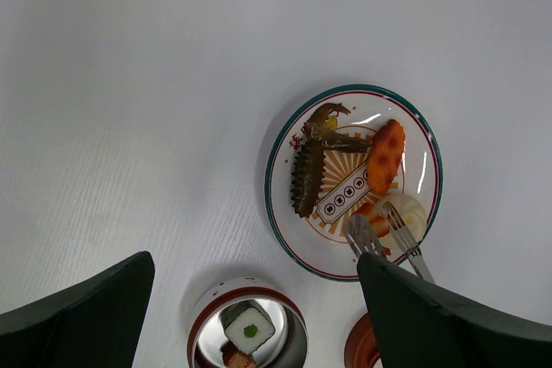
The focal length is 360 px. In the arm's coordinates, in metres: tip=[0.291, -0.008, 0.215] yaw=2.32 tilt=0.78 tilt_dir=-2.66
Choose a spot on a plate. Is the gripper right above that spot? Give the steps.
Plate: at (314, 241)
Going straight down, the gripper lands at: (207, 210)
Gap right in the image ≈ 0.110 m
Gap up in the image ≈ -0.033 m
Image right, in the arm's axes = (cos(yaw), sin(yaw)) = (cos(2.32), sin(2.32)) = (-0.681, 0.732)
Image up, in the arm's axes = (-sin(yaw), cos(yaw)) = (-0.732, -0.681)
Move = gap right · image right + gap up · image up = 0.110 · (-0.681, 0.732) + (-0.033) · (-0.732, -0.681) = (-0.051, 0.103) m
Target = tip + move = (0.291, -0.008) + (-0.051, 0.103) = (0.240, 0.095) m
Distance to move = √((-0.051)² + 0.103²) = 0.115 m
Lined up (within 0.02 m)? 0.115 ≥ 0.02, so no
